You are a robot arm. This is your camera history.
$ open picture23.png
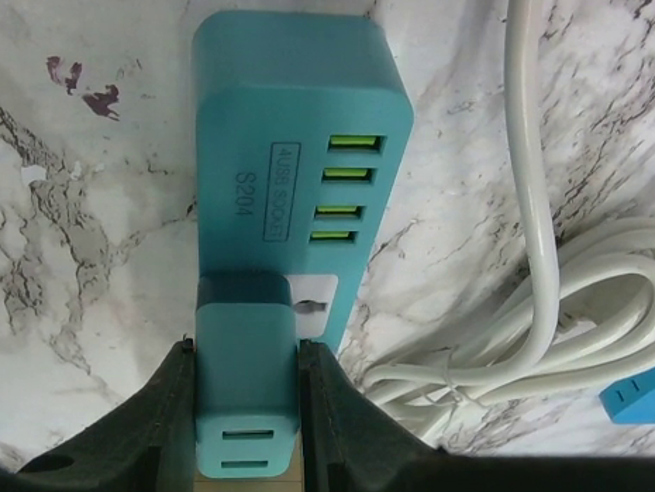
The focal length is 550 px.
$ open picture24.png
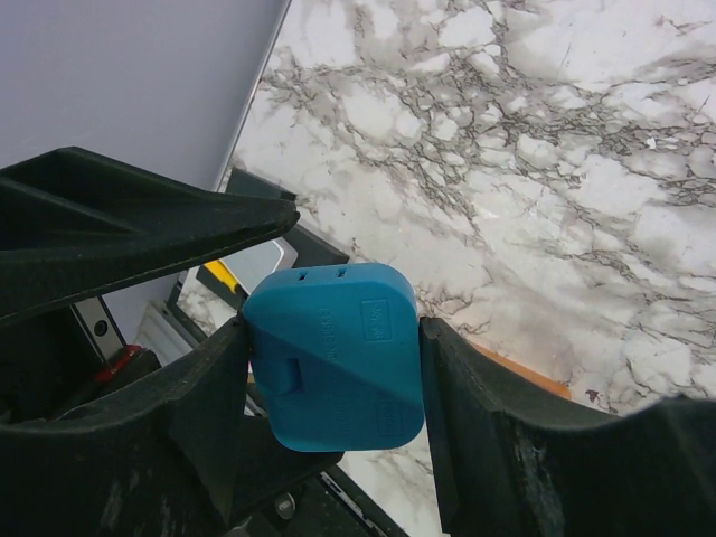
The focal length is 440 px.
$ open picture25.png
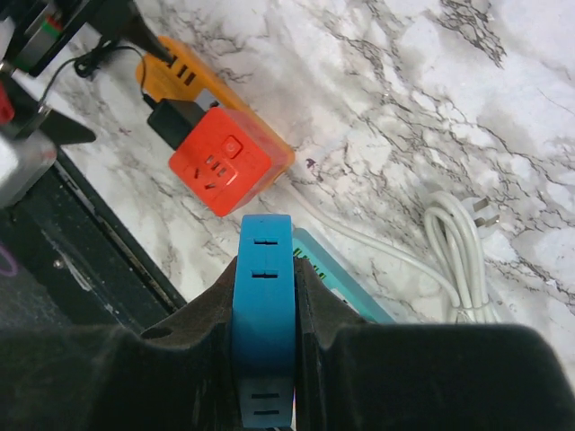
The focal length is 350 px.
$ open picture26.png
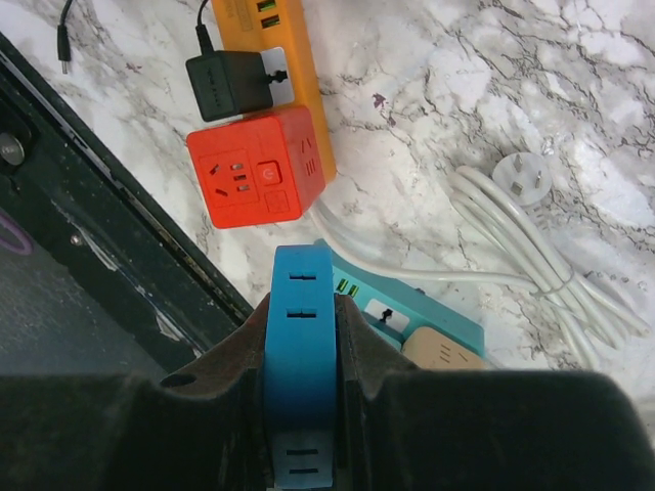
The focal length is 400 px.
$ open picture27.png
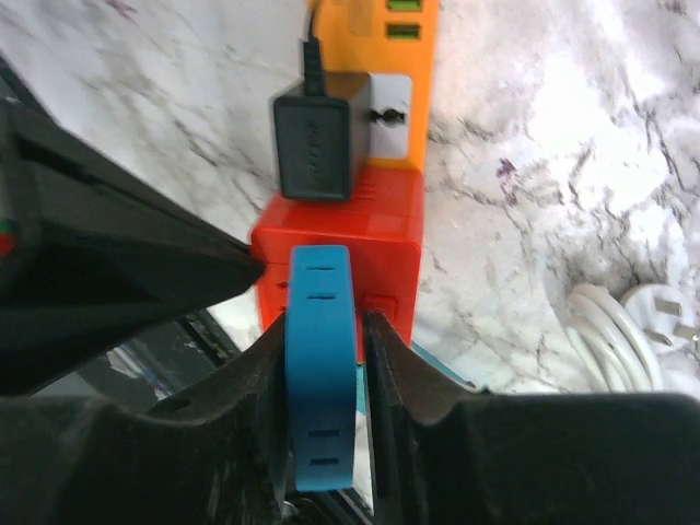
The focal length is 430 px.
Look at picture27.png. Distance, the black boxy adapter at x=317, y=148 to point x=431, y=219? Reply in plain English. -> About 10.8 centimeters, straight-line.
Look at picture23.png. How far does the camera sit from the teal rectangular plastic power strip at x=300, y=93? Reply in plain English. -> Close to 11.6 centimeters.
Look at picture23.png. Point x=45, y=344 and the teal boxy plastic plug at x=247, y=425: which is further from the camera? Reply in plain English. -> I'd go with point x=45, y=344.
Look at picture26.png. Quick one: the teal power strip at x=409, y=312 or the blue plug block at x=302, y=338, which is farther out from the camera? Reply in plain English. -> The more distant is the teal power strip.
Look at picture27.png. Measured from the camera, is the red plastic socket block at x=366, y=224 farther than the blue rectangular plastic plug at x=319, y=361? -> Yes
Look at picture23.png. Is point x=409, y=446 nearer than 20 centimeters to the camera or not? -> Yes
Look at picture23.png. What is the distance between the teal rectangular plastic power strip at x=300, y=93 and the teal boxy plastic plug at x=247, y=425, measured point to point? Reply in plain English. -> Best guess: 7.6 centimeters.
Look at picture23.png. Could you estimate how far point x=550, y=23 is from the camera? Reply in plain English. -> Estimated at 15.2 centimeters.
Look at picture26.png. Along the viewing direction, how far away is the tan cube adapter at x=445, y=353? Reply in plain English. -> I'd say 27.9 centimeters.
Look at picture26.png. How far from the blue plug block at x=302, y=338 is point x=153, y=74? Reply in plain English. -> I'd say 30.3 centimeters.
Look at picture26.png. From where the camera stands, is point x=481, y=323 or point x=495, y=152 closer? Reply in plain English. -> That's point x=495, y=152.
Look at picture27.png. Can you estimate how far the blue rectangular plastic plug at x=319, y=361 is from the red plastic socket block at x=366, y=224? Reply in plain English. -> I'd say 5.5 centimeters.
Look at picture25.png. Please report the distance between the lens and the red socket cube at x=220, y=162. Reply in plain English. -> 25.2 centimeters.
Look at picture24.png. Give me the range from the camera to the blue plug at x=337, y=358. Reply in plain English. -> Maybe 13.7 centimeters.
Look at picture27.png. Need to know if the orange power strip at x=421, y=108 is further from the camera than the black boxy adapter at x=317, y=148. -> Yes
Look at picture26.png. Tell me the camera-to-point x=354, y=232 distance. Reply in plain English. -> 32.3 centimeters.
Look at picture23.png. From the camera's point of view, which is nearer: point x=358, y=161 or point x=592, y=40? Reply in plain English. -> Point x=358, y=161 is closer.
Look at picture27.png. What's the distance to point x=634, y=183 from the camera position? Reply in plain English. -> Around 20.3 centimeters.
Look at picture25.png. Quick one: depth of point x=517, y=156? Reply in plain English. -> Roughly 28.7 centimeters from the viewpoint.
